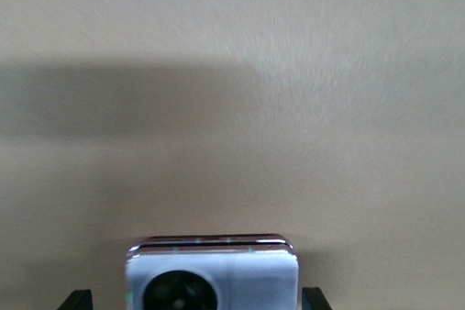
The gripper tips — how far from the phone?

0.8 cm

